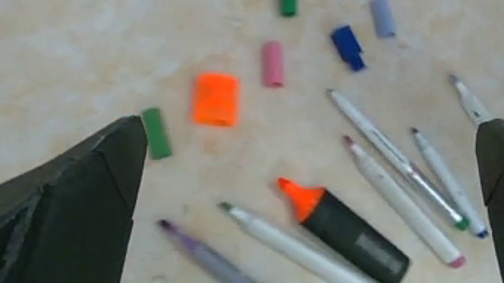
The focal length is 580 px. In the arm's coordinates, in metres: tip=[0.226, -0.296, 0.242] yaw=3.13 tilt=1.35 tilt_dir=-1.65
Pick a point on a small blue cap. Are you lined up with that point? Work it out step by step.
Small blue cap: at (343, 37)
Spot straight below the gripper: (211, 255)
Error right in the picture: about 0.080 m
Error up in the picture: about 0.151 m
Picture right, in the arm's axes = (cos(yaw), sin(yaw)) = (cos(3.13), sin(3.13)) = (-1.000, 0.012)
Picture up, in the arm's axes = (-sin(yaw), cos(yaw)) = (-0.012, -1.000)
Move = error right * picture right + error up * picture up = 0.080 * (-1.000, 0.012) + 0.151 * (-0.012, -1.000) = (-0.082, -0.150) m
Goal = tip + move = (0.226, -0.296) + (-0.082, -0.150) = (0.144, -0.446) m
Length of the move = sqrt((-0.082)^2 + (-0.150)^2) = 0.171 m
Lined up (within 0.02 m)? 0.171 >= 0.02, so no
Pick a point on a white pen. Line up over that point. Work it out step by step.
White pen: at (402, 203)
Spot straight below the gripper: (211, 255)
Error right in the picture: about 0.123 m
Error up in the picture: about 0.038 m
Picture right, in the arm's axes = (cos(yaw), sin(yaw)) = (cos(3.13), sin(3.13)) = (-1.000, 0.012)
Picture up, in the arm's axes = (-sin(yaw), cos(yaw)) = (-0.012, -1.000)
Move = error right * picture right + error up * picture up = 0.123 * (-1.000, 0.012) + 0.038 * (-0.012, -1.000) = (-0.123, -0.037) m
Goal = tip + move = (0.226, -0.296) + (-0.123, -0.037) = (0.103, -0.333) m
Length of the move = sqrt((-0.123)^2 + (-0.037)^2) = 0.128 m
Lined up already (within 0.02 m)? 0.128 >= 0.02, so no
